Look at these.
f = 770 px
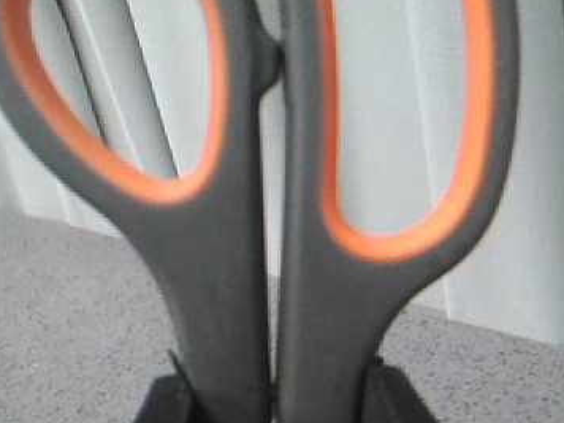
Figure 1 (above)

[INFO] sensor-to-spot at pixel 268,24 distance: 130 millimetres
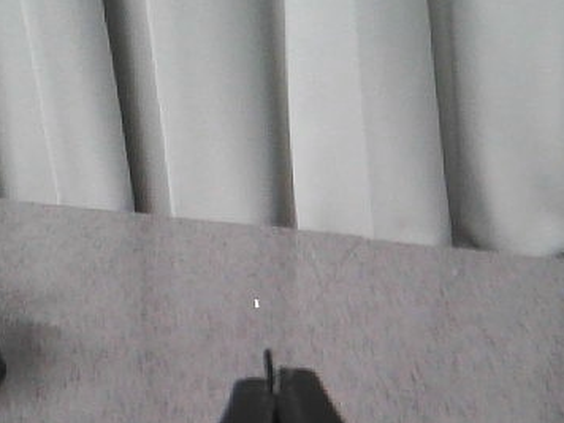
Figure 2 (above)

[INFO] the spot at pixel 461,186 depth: 630 millimetres
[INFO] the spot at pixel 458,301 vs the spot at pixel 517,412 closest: the spot at pixel 517,412
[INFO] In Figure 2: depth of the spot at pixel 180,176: 685 millimetres
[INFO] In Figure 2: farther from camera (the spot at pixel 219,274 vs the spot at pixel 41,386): the spot at pixel 219,274
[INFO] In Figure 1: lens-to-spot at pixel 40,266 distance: 594 millimetres
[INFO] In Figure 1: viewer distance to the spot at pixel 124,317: 505 millimetres
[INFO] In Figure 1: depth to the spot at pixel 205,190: 116 millimetres
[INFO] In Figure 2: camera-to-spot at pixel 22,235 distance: 660 millimetres
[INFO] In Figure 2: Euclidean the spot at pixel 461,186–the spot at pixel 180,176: 243 millimetres
